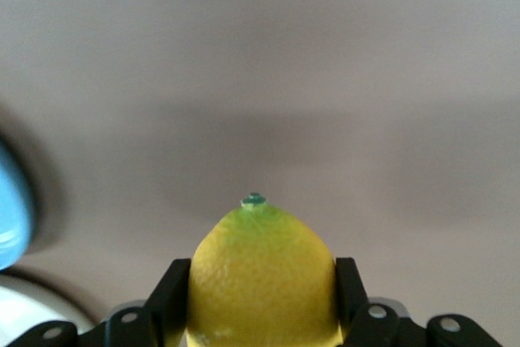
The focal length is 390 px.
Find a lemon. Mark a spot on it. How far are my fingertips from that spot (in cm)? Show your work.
Where the fingertips would meet: at (264, 272), depth ≈ 16.4 cm
Lemon: at (261, 300), depth ≈ 11.9 cm
Forward = object depth - fingertip depth = 11.9 - 16.4 = -4.5 cm
Right of the fingertips ≈ 0.2 cm
Down from the fingertips ≈ -0.8 cm
Distance = √(forward² + right² + down²) = √((-4.5)² + 0.2² + (-0.8)²) = 4.6 cm
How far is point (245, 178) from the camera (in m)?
0.286
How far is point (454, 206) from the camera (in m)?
0.265
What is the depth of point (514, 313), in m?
0.304
